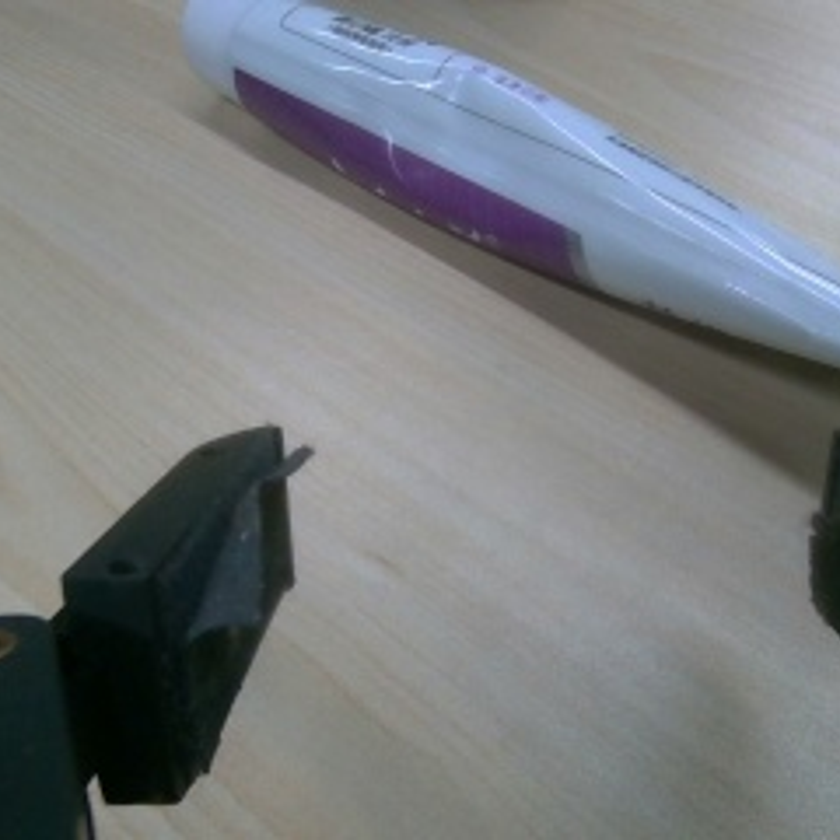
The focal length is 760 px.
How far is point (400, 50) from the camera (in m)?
0.172
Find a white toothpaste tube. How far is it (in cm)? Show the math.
Location: (425, 120)
Edges: (547, 275), (617, 134)
Apparent size = √((617 - 547)² + (275 - 134)²) = 157 px
Real size ≈ 3.2 cm
Depth = focal length × real size / apparent size = 760 × 3.2 / 157 = 15.5 cm
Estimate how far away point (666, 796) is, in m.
0.120
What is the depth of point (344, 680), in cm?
13.1
